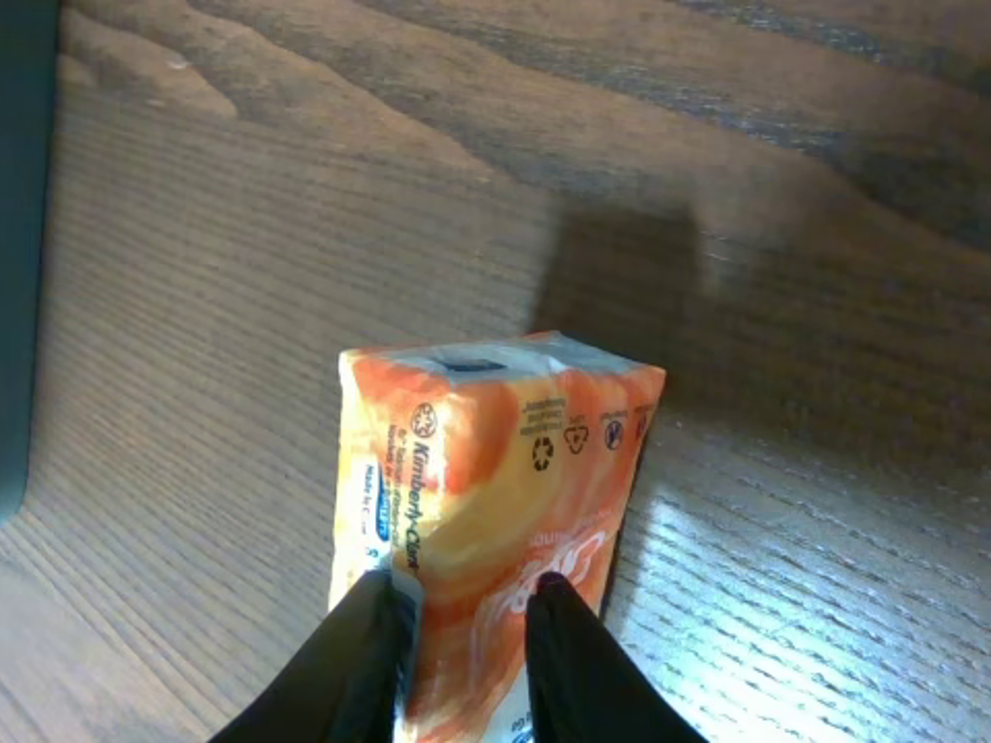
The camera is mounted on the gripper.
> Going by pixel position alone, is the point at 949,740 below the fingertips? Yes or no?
yes
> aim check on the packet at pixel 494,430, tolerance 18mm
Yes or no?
no
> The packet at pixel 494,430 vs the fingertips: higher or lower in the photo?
higher
